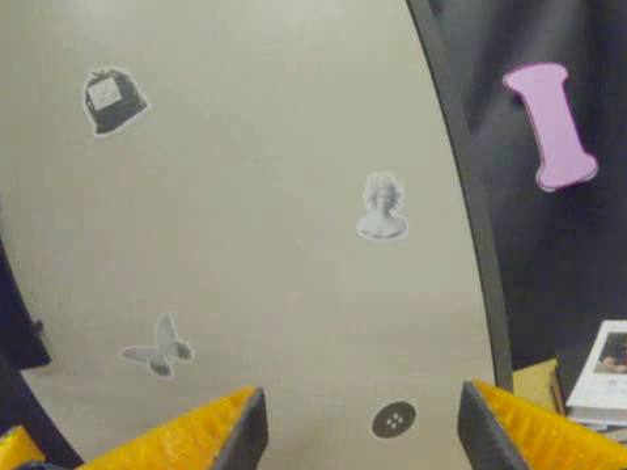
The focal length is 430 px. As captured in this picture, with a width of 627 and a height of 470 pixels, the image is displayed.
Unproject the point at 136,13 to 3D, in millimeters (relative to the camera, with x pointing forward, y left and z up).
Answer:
(185, 99, 135)

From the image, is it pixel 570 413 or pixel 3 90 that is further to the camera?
pixel 570 413

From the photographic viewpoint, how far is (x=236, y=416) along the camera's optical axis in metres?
0.123

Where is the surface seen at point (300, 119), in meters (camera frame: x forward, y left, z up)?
(0.213, 0.008, 0.068)

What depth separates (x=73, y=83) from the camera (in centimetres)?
18.2

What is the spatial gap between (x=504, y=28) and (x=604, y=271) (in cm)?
56.2

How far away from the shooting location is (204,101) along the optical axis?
0.200 meters

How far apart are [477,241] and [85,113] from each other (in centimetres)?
24.1

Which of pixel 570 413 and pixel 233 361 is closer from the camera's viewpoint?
pixel 233 361

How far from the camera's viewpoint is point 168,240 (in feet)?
0.665

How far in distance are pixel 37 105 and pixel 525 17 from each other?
830mm

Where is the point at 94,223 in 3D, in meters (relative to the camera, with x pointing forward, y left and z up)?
(0.192, 0.110, 0.006)

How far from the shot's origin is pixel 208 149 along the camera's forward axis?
203 millimetres

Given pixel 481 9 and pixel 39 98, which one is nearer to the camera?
pixel 39 98

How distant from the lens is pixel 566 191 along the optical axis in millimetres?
653

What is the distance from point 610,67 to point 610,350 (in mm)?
626

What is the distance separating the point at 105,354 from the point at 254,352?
82mm

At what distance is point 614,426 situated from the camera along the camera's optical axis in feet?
1.006

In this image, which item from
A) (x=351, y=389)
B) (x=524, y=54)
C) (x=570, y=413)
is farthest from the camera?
(x=524, y=54)

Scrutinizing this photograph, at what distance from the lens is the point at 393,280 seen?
23.7cm

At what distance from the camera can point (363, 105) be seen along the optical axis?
0.220m

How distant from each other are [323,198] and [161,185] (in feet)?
0.278

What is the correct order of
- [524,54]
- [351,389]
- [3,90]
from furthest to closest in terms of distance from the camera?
[524,54] > [351,389] > [3,90]
